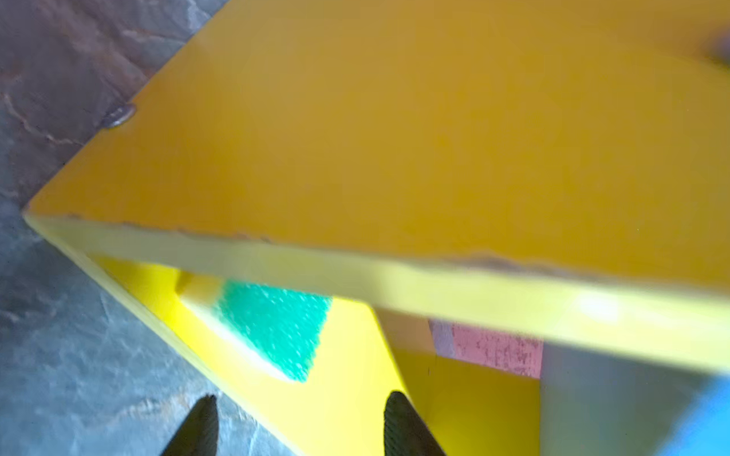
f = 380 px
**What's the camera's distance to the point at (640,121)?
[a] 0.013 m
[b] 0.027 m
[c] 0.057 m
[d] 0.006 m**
c

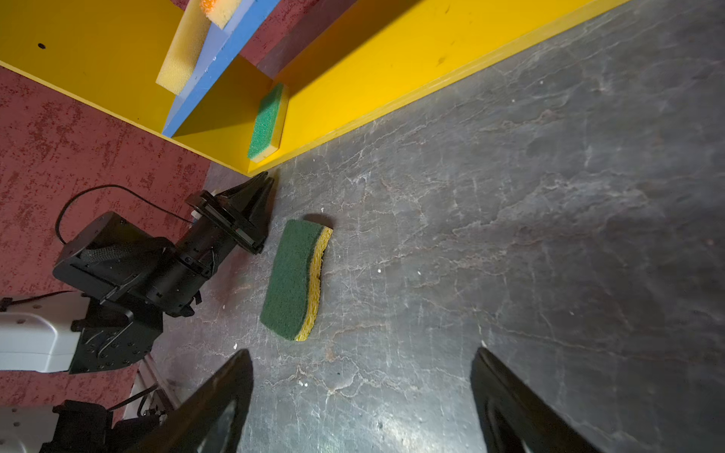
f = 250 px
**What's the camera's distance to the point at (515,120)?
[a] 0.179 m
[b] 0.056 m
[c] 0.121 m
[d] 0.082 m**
a

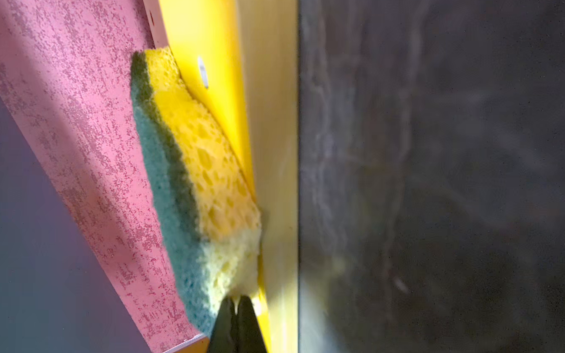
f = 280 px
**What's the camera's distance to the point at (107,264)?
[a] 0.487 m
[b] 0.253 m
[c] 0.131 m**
a

